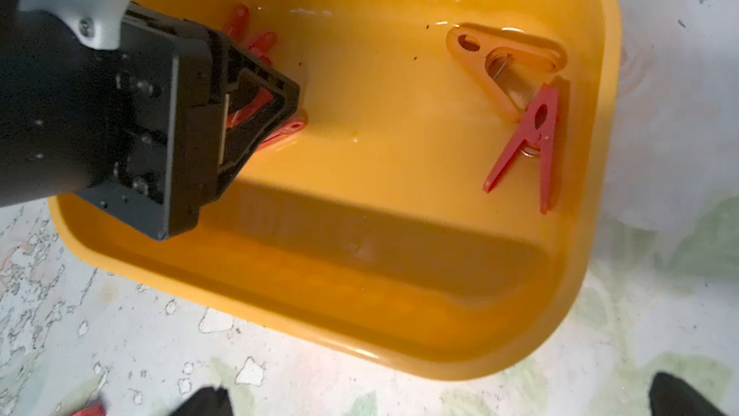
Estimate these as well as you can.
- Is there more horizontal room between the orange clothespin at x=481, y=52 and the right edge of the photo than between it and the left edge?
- no
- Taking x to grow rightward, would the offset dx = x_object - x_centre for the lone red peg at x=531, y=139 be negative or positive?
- positive
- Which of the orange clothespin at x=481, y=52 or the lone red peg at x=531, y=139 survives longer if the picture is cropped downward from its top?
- the lone red peg
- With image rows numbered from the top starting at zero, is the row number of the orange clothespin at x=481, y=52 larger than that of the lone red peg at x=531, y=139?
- no
